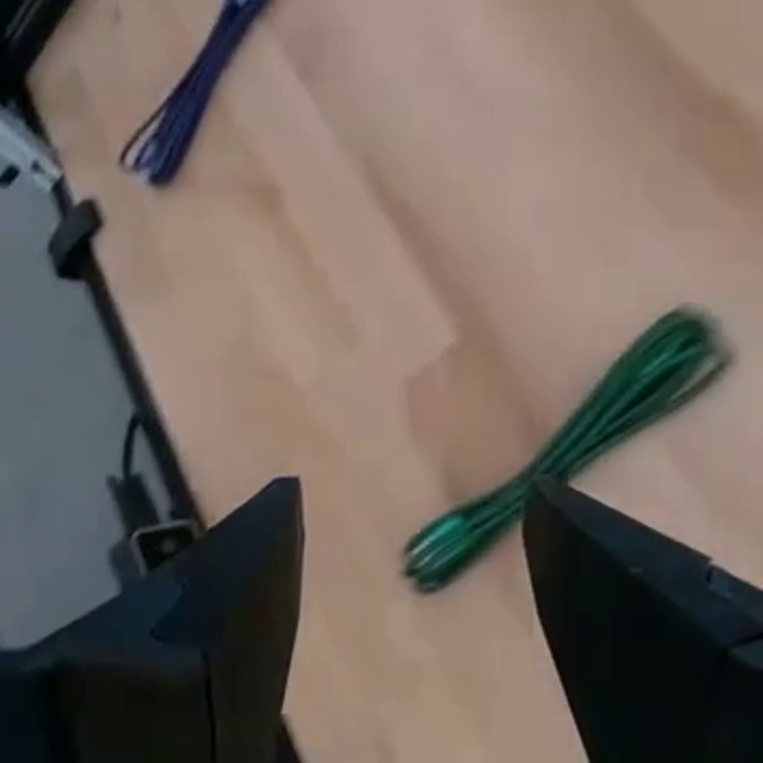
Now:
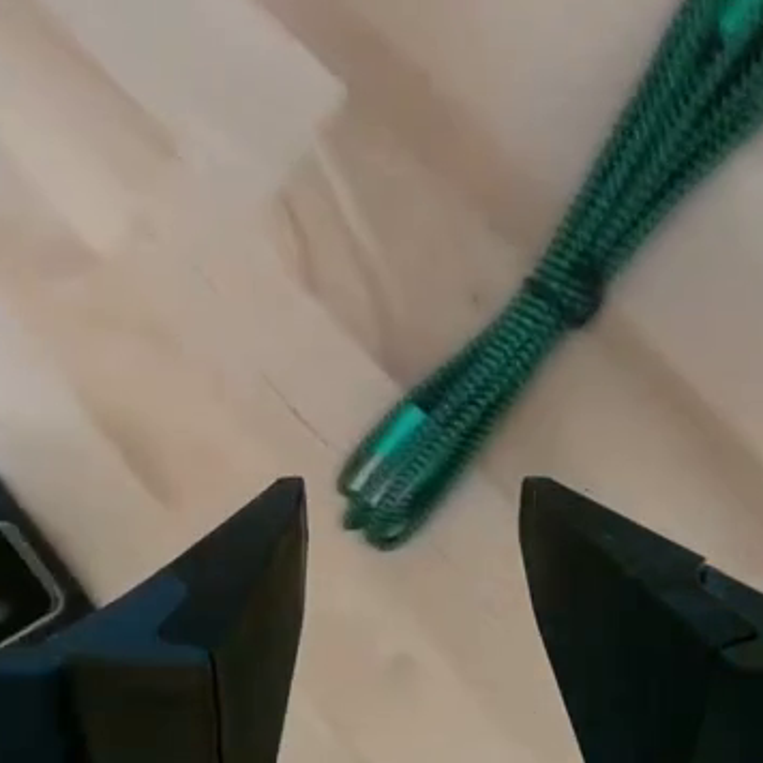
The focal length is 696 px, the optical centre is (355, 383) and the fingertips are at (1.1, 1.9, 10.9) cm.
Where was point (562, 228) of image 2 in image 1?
[548, 444]
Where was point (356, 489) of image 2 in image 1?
[412, 556]
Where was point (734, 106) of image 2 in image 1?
[639, 411]
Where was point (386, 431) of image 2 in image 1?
[437, 526]
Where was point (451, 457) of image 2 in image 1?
[472, 547]
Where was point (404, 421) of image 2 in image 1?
[449, 521]
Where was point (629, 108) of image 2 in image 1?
[589, 396]
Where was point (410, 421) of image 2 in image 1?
[453, 521]
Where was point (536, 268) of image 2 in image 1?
[532, 461]
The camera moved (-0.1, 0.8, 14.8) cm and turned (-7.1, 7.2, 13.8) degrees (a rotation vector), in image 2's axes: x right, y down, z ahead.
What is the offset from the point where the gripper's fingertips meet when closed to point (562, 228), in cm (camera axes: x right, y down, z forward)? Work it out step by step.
Match in image 1: (548, 444)
Lens distortion: small
With the camera's turn undone = (548, 444) rotated by (7.1, -7.2, -13.8) degrees = (456, 322)
Parallax in x = 456 − 562 = -106 px
Pixels from centre = 456 − 355 = 101 px
Depth = (focal length × move right − pixels from centre × move ahead) / parallax = (696 × (-0.1) − 101 × 14.8) / (-106) = (-69.6 − 1494.8) / (-106) = -1564.4 / (-106) = 14.8 cm
Right of the camera = (x − centre x) × depth / focal length = (562 − 355) × 14.8 / 696 = 4.4 cm
Down from the camera = (y − centre y) × depth / focal length = (228 − 383) × 14.8 / 696 = -3.3 cm
Offset = (right, down, depth) − fingertips = (4.4, -3.3, 14.8) − (1.1, 1.9, 10.9) = (3.3, -5.2, 3.9) cm
Between the fingers? no
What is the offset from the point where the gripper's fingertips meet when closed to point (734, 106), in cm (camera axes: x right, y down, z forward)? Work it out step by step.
Match in image 1: (639, 411)
Lens distortion: small
With the camera's turn undone = (639, 411) rotated by (7.1, -7.2, -13.8) degrees = (532, 270)
Parallax in x = 532 − 734 = -202 px
Pixels from centre = 532 − 355 = 177 px
Depth = (focal length × move right − pixels from centre × move ahead) / parallax = (696 × (-0.1) − 177 × 14.8) / (-202) = (-69.6 − 2619.6) / (-202) = -2689.2 / (-202) = 13.3 cm
Right of the camera = (x − centre x) × depth / focal length = (734 − 355) × 13.3 / 696 = 7.2 cm
Down from the camera = (y − centre y) × depth / focal length = (106 − 383) × 13.3 / 696 = -5.3 cm
Offset = (right, down, depth) − fingertips = (7.2, -5.3, 13.3) − (1.1, 1.9, 10.9) = (6.1, -7.2, 2.4) cm
Between the fingers? no
